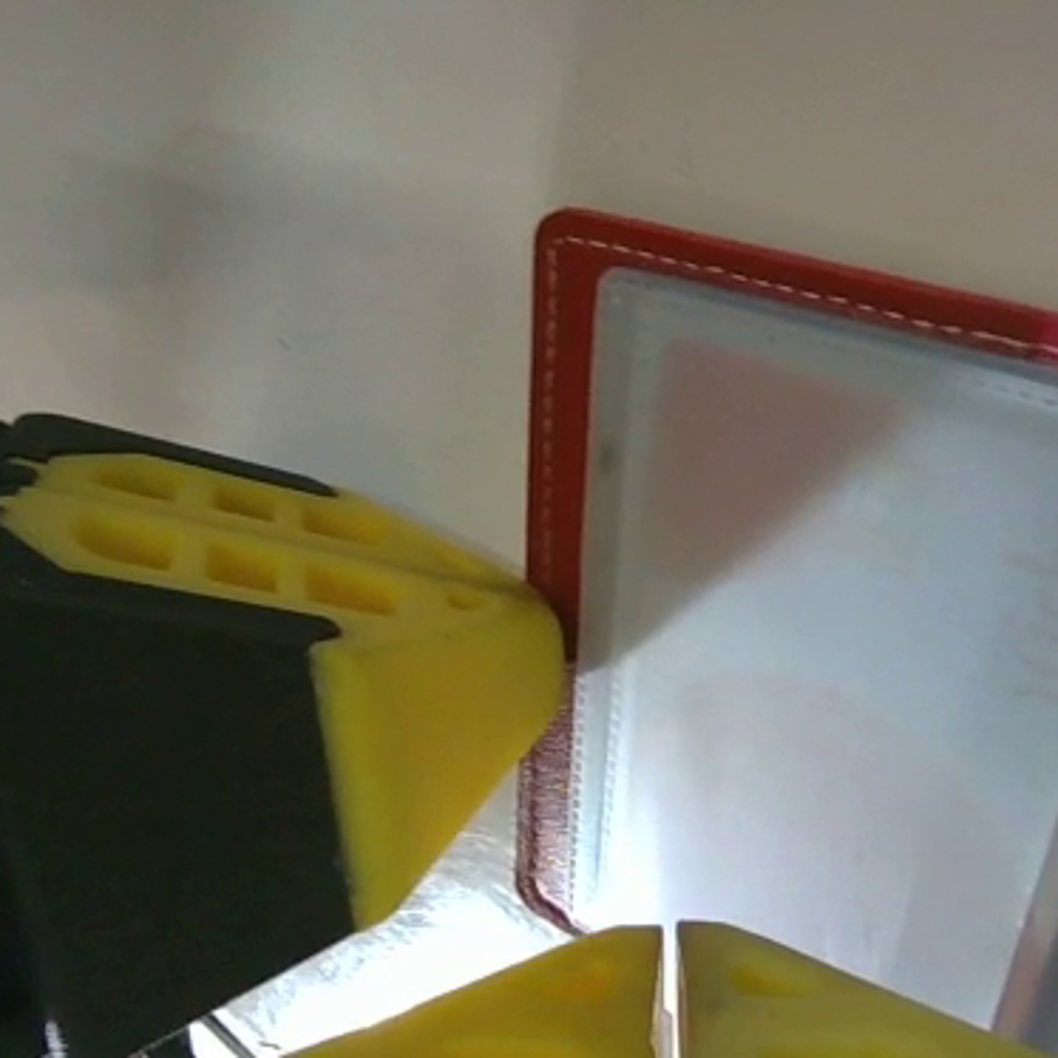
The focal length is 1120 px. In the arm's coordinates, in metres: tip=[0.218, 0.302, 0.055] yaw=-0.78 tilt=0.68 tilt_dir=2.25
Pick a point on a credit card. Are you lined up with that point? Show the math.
Credit card: pixel (846, 650)
Spot straight below the gripper: (858, 816)
Error right in the picture ≈ -0.003 m
Error up in the picture ≈ 0.018 m
Picture right, in the arm's axes = (cos(yaw), sin(yaw)) = (cos(-0.78), sin(-0.78)) = (0.711, -0.703)
Picture up, in the arm's axes = (-sin(yaw), cos(yaw)) = (0.703, 0.711)
Move = error right × picture right + error up × picture up = -0.003 × (0.711, -0.703) + 0.018 × (0.703, 0.711) = (0.011, 0.015) m
New position = tip + move = (0.218, 0.302) + (0.011, 0.015) = (0.229, 0.317) m
Length of the move = √(0.011² + 0.015²) = 0.019 m
Lined up (within 0.02 m)? 0.019 < 0.02, so yes
